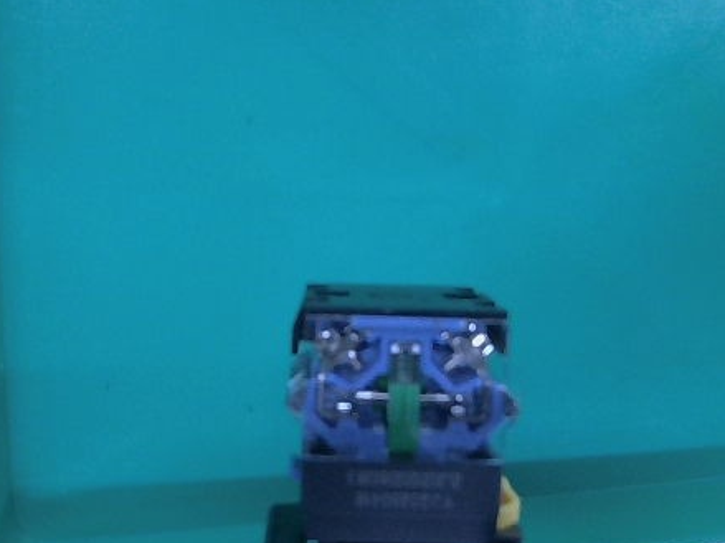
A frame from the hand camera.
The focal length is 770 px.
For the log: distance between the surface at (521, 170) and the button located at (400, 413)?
5.5 in.
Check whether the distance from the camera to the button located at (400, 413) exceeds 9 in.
No.
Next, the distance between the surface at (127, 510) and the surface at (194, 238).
3.4 in.
